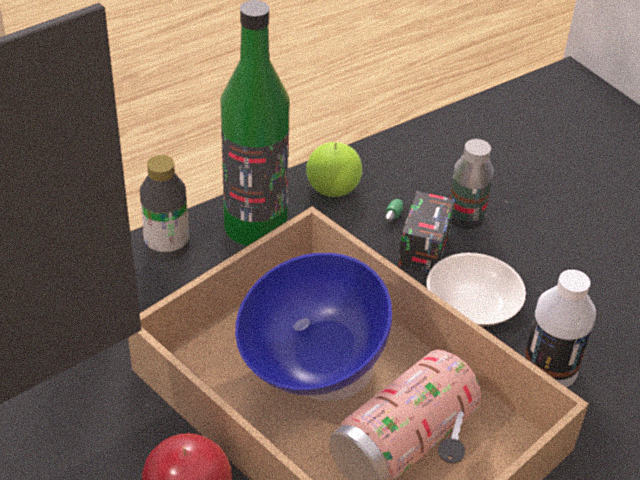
Measured from the camera, the bottle at (164, 210) is forty-eight inches away.
Of point (378, 3) and the key at (453, 445), the lower depth value goes to the key at (453, 445).
Between the bowl at (478, 287) and the jar at (405, 418), the nearer to the camera turns out to be the jar.
Point (270, 145) and point (73, 106) differ in depth, and the closer of them is point (73, 106).
